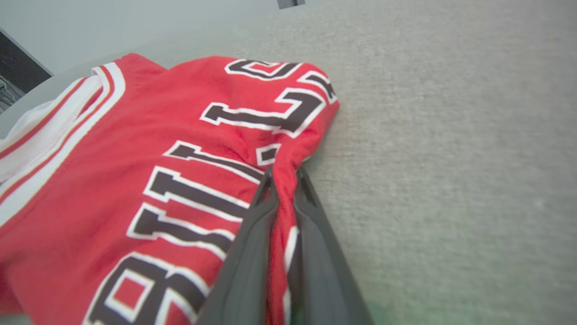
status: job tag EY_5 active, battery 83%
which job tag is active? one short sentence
The active job tag is EY_5.
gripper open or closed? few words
closed, pinching fabric
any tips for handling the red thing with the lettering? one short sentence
Lift it slowly and avoid scraping the printed letters.
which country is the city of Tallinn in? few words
Estonia
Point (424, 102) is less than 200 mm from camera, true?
yep
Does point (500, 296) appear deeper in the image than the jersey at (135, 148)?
nope
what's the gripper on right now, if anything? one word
jersey
